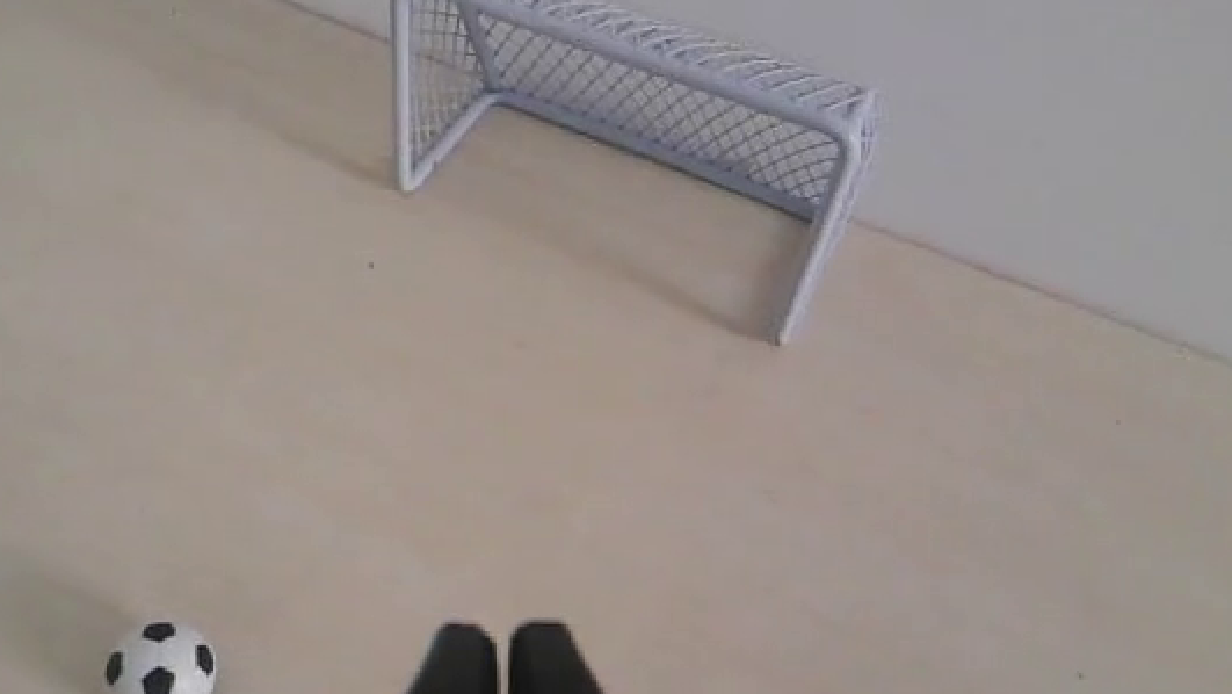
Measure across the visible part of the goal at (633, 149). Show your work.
True size: about 20.4 cm
Opposite edges: (395, 67), (846, 223)
Size in the image = sqrt((846 - 395)^2 + (223 - 67)^2) = 477 px
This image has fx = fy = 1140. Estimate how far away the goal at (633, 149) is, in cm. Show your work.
Depth = focal length * true size / size in the image = 1140 * 20.4 / 477 = 48.8 cm
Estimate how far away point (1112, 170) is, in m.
0.478
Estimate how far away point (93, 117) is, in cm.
58.3
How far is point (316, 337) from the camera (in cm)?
50.5
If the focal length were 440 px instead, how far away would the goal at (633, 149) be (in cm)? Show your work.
Depth = focal length * true size / size in the image = 440 * 20.4 / 477 = 18.8 cm
